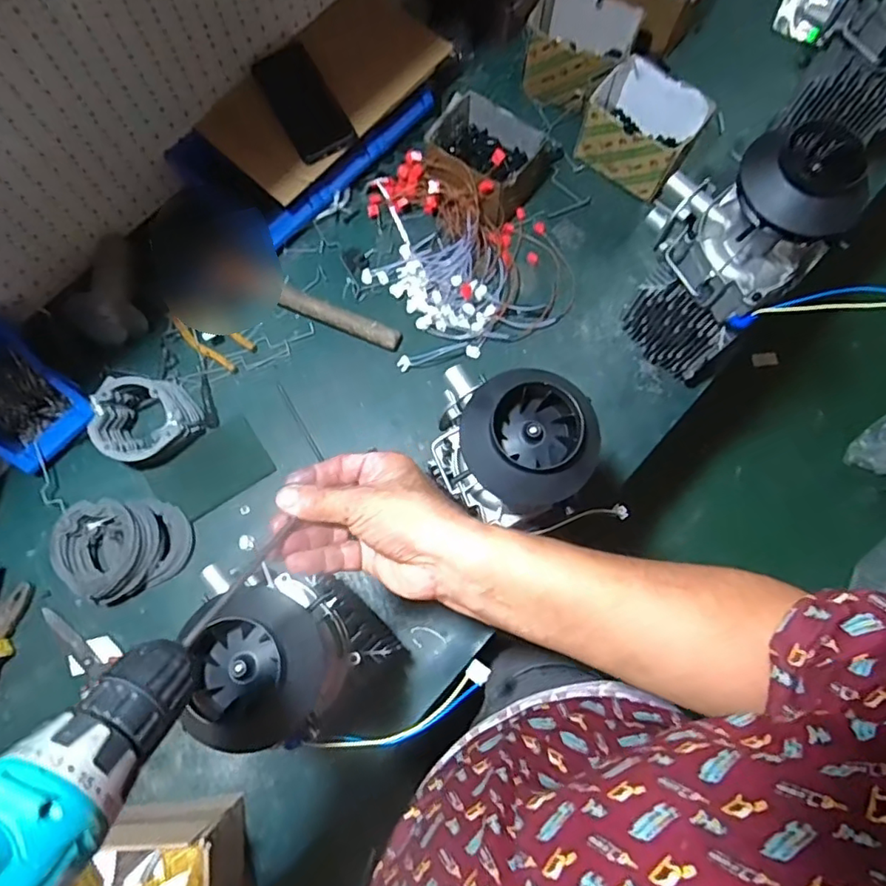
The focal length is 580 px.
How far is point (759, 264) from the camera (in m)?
0.575
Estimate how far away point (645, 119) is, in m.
0.760
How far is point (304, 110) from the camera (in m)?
0.745
